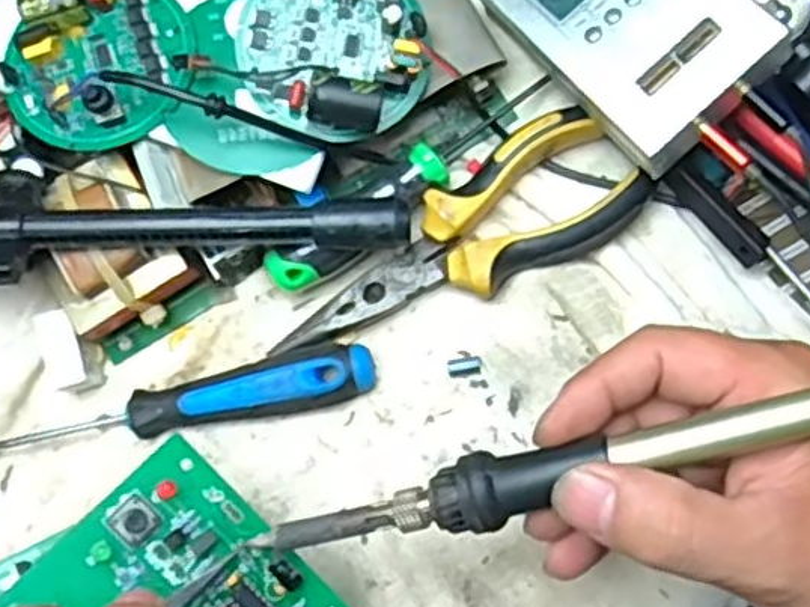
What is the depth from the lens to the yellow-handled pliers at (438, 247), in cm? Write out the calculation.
Edges: (271, 356), (602, 136)
Real span across the line of sight ≈ 15.3 cm
Apparent span = √((602 - 271)² + (356 - 136)²) = 397 px
Focal length ≈ 930 px
Distance from the camera = focal length · real span / apparent span = 930 · 15.3 / 397 = 35.8 cm
